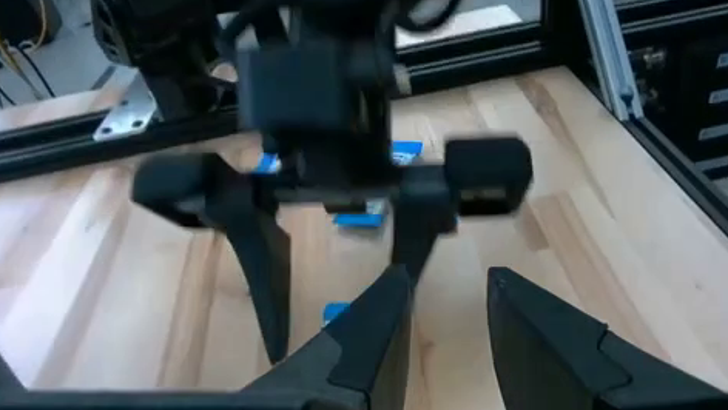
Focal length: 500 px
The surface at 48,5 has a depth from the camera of 3.83 meters.
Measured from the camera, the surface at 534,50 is 0.45 meters away.
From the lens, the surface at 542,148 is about 0.37 meters away.
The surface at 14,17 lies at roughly 3.71 meters from the camera.
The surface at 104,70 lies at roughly 3.15 meters from the camera.
